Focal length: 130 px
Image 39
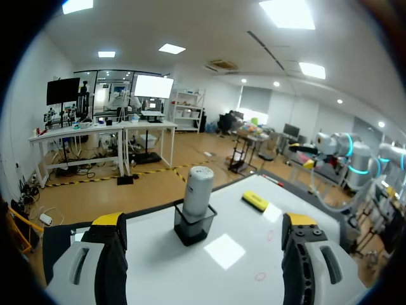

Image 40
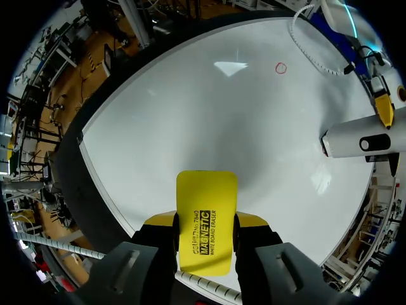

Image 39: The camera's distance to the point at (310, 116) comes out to 3.4 m.
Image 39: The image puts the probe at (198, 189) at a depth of 0.2 m.
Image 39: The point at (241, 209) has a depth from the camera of 0.4 m.
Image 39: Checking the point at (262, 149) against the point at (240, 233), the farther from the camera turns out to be the point at (262, 149).
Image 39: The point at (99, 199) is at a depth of 1.1 m.
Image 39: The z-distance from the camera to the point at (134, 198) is 1.4 m.
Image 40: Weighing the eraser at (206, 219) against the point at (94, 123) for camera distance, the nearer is the eraser at (206, 219).
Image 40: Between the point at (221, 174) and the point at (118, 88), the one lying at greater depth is the point at (118, 88).
